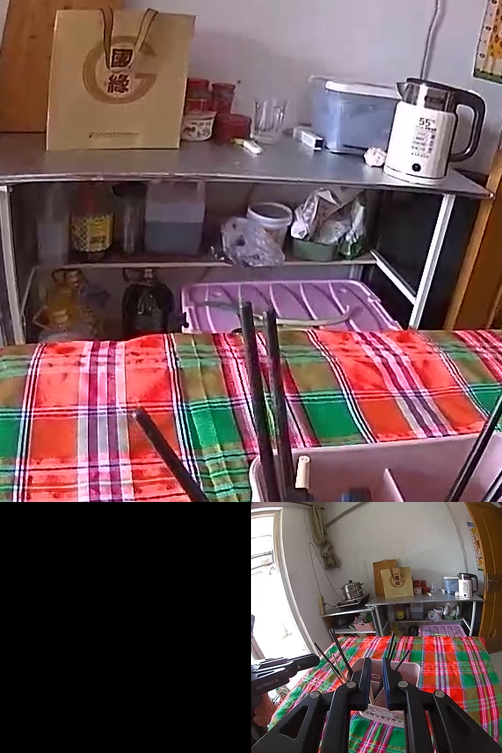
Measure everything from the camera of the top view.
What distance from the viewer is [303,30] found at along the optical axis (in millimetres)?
1461

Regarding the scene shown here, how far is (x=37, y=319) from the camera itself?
133.0 cm

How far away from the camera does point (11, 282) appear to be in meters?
1.096

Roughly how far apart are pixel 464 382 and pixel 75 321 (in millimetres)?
1146

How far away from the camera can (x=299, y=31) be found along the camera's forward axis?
1460mm

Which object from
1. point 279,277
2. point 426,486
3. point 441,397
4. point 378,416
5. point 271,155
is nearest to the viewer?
point 426,486

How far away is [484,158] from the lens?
148.5cm

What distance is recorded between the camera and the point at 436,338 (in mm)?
621

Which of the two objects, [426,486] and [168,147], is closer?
[426,486]

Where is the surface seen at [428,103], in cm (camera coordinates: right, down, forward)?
(38.9, -35.1, 116.4)

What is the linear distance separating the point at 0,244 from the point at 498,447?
1037 millimetres

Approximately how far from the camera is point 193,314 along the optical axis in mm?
1363

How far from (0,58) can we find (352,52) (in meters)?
0.975

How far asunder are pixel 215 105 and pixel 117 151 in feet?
1.167

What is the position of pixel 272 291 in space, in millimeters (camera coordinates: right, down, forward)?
(61, 112, 1495)

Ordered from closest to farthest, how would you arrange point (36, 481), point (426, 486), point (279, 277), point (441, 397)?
1. point (426, 486)
2. point (36, 481)
3. point (441, 397)
4. point (279, 277)

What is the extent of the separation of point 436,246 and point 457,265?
157 millimetres

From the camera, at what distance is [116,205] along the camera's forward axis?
141.7 cm

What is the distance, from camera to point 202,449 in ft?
1.373

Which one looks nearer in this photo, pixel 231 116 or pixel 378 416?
pixel 378 416

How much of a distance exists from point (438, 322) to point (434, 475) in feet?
4.218

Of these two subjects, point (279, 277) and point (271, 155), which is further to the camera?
point (279, 277)

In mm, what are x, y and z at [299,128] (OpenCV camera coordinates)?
(132, -358, 1534)
